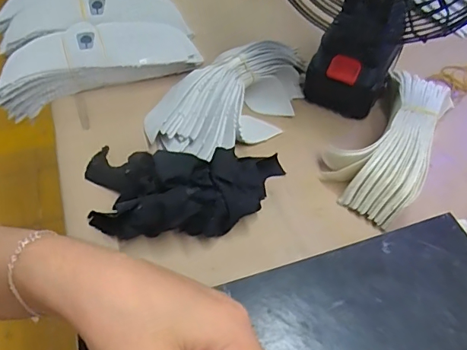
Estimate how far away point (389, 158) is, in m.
0.41
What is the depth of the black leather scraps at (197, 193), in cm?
38.6
